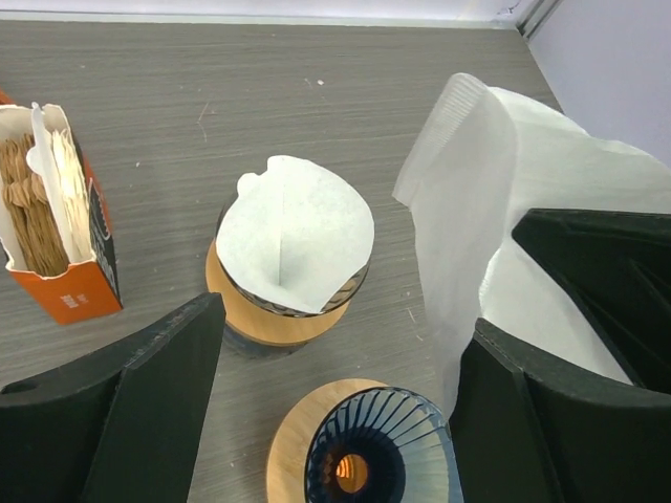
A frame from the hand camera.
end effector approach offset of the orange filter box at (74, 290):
113 millimeters
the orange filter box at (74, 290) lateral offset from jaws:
left: 190 millimeters
